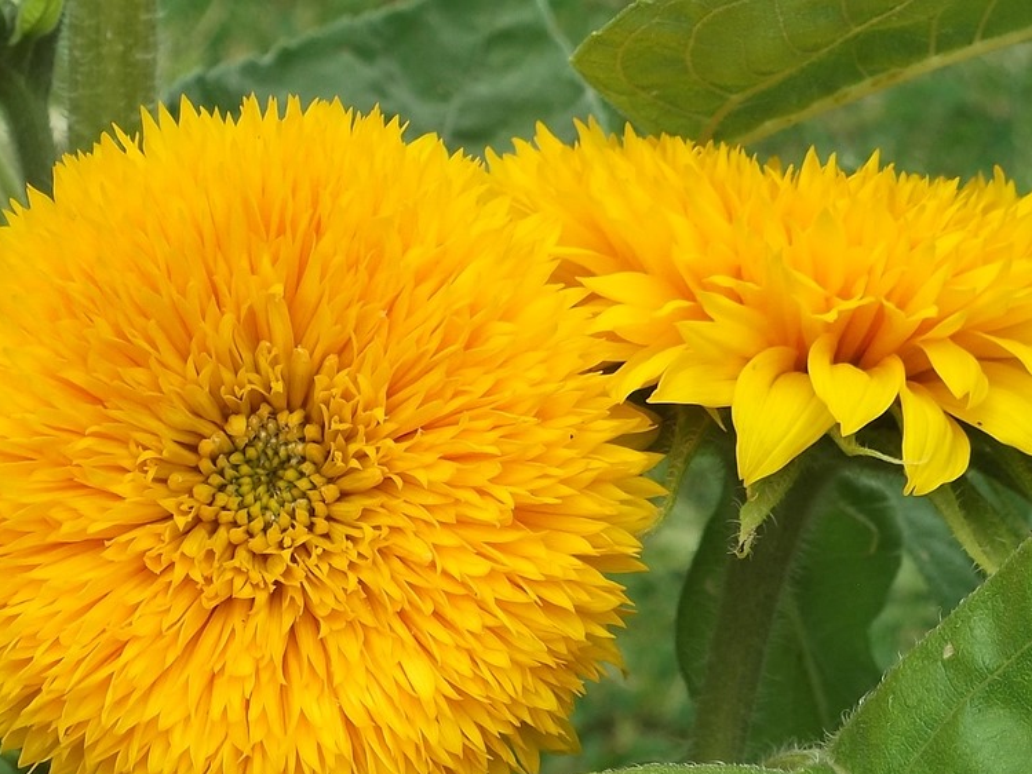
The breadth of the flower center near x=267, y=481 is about 4.6cm.
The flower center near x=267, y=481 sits 46.4cm from the camera.
